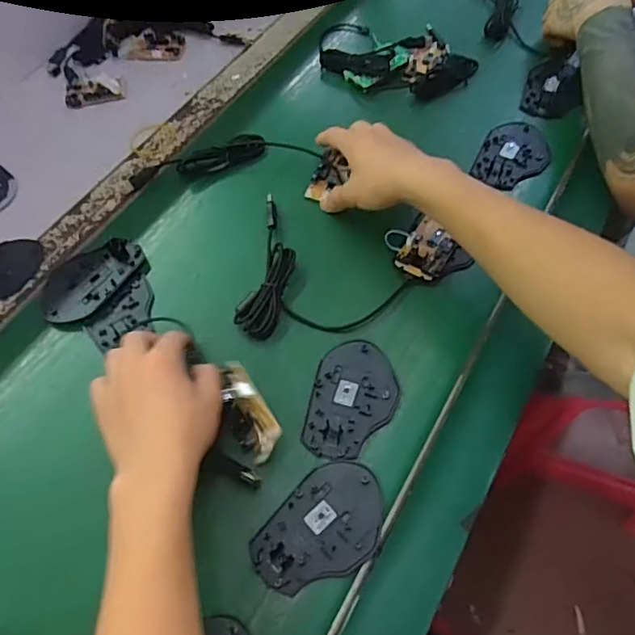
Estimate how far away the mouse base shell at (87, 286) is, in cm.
55.0
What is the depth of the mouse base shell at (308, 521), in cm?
41.4
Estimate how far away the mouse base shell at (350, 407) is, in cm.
47.1
